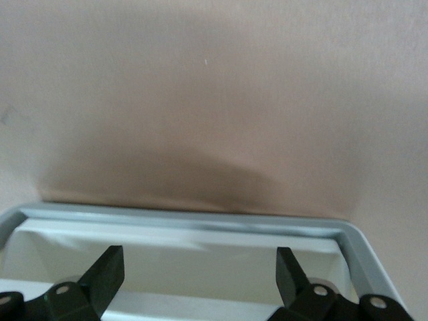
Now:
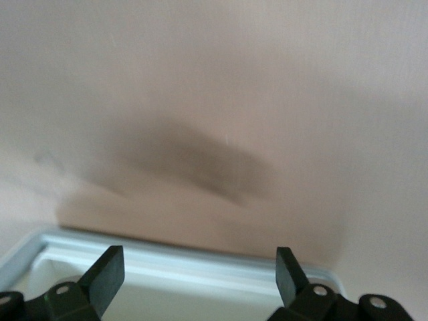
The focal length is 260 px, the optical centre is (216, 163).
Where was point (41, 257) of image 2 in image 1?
[18, 230]
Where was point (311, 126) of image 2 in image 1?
[304, 27]
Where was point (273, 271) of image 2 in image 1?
[280, 224]
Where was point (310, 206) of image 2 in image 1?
[315, 138]
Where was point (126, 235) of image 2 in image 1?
[112, 202]
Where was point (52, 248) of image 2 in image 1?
[31, 220]
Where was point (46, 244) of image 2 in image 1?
[24, 216]
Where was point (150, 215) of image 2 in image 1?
[135, 172]
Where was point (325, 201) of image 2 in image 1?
[331, 128]
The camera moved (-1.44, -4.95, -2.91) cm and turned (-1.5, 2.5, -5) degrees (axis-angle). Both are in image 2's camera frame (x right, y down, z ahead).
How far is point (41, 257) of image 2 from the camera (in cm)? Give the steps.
Same point in image 1: (18, 230)
Lens distortion: small
Without the rotation = (18, 230) rotated by (1.5, -2.5, 5) degrees = (-4, 207)
Shift in y = 207 − 257 = -50 px
Pixels from centre = 207 − 163 = 44 px
Depth = (focal length × move down − pixels from centre × move ahead) / shift = (260 × (-4.95) − 44 × (-2.91)) / (-50) = (-1287 − (-128.04)) / (-50) = -1158.96 / (-50) = 23.2 cm
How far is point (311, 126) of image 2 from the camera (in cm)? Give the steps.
Same point in image 1: (304, 27)
Lens distortion: small
Without the rotation = (304, 27) rotated by (1.5, -2.5, 5) degrees = (304, 28)
Shift in y = 28 − 126 = -98 px
Pixels from centre = 28 − 163 = -135 px
Depth = (focal length × move down − pixels from centre × move ahead) / shift = (260 × (-4.95) − (-135) × (-2.91)) / (-98) = (-1287 − 392.85) / (-98) = -1679.85 / (-98) = 17.1 cm
